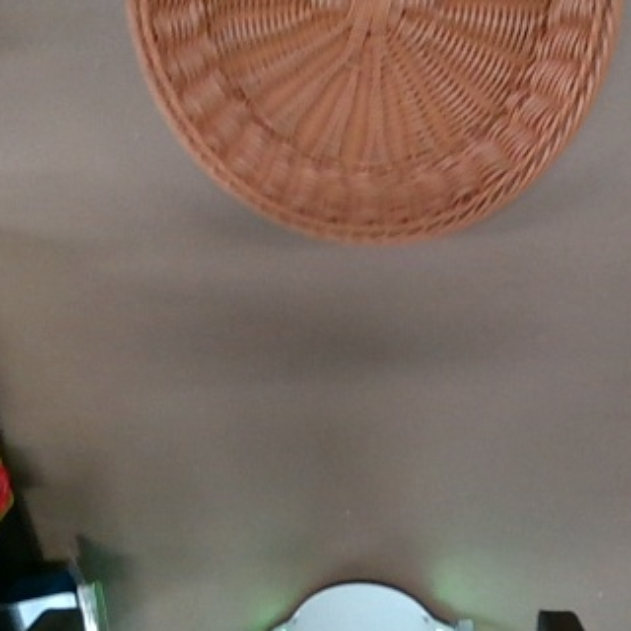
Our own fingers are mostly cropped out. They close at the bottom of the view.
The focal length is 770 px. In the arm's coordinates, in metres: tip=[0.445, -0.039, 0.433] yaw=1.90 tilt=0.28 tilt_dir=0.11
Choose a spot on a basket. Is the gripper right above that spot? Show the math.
Basket: at (373, 52)
Spot straight below the gripper: (387, 206)
Offset right in the picture: about -0.009 m
Offset up in the picture: about 0.096 m
Picture right, in the arm's axes = (cos(yaw), sin(yaw)) = (cos(1.90), sin(1.90)) = (-0.323, 0.946)
Picture up, in the arm's axes = (-sin(yaw), cos(yaw)) = (-0.946, -0.323)
Move = offset right * picture right + offset up * picture up = -0.009 * (-0.323, 0.946) + 0.096 * (-0.946, -0.323) = (-0.088, -0.040) m
New position = tip + move = (0.445, -0.039) + (-0.088, -0.040) = (0.357, -0.079) m
Length of the move = sqrt((-0.088)^2 + (-0.040)^2) = 0.097 m
Lined up (within 0.02 m)? 0.097 >= 0.02, so no
